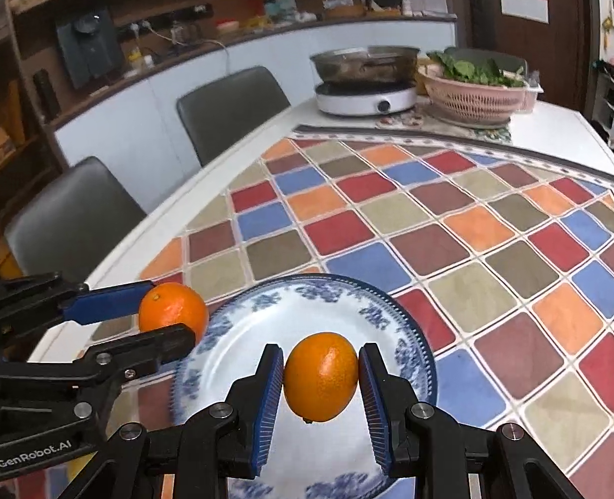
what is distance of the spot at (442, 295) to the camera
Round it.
27 cm.

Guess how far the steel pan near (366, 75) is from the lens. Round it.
57 cm.

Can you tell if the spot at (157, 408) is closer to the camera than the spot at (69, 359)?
Yes.

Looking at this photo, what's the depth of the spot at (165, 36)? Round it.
117 cm.

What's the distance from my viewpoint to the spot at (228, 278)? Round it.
34 cm.

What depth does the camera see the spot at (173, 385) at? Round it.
23 cm.

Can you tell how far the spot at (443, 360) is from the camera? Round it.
22 cm.

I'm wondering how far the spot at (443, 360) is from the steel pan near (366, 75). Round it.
58 cm.

